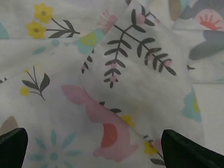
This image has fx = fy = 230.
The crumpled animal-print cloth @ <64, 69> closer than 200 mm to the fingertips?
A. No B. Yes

B. Yes

